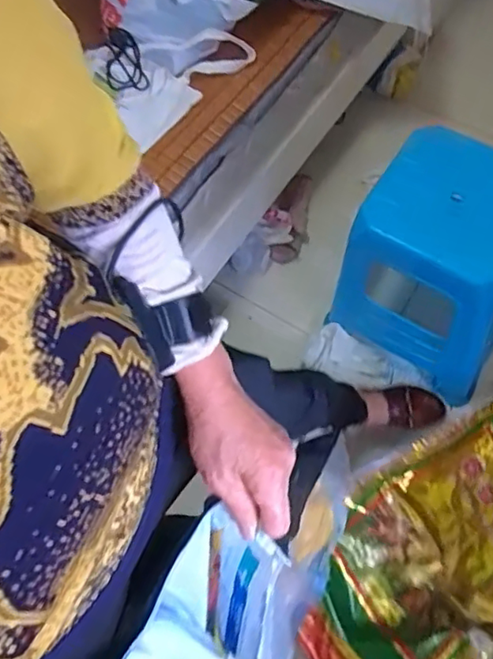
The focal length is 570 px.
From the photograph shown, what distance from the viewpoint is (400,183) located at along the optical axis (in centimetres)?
102.2

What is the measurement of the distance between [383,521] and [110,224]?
91.6cm

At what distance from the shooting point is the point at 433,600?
3.583ft

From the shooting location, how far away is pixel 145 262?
44.8 cm

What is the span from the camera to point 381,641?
1123mm

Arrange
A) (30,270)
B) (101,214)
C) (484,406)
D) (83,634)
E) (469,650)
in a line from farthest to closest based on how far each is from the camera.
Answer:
(484,406)
(469,650)
(83,634)
(101,214)
(30,270)

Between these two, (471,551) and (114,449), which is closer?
(114,449)

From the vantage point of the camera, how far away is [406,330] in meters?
1.181

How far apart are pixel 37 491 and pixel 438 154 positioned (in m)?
0.937

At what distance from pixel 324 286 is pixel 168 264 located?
1.038 metres

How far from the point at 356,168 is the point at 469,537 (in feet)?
3.367

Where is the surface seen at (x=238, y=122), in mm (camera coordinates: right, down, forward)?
(-16, -433, 1161)

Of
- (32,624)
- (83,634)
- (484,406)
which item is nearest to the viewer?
(32,624)

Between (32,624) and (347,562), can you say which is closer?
(32,624)

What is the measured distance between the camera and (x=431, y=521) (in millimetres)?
1140

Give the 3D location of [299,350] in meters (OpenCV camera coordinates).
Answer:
(0.133, 0.046, 1.419)

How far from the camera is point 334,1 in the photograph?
4.010ft

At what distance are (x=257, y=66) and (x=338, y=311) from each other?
0.571m

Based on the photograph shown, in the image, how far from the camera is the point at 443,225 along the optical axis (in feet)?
3.295

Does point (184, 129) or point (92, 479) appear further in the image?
point (184, 129)

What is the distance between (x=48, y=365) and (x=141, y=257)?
0.624 ft

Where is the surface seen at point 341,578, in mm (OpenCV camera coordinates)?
(183, 459, 1122)

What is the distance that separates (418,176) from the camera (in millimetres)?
1018
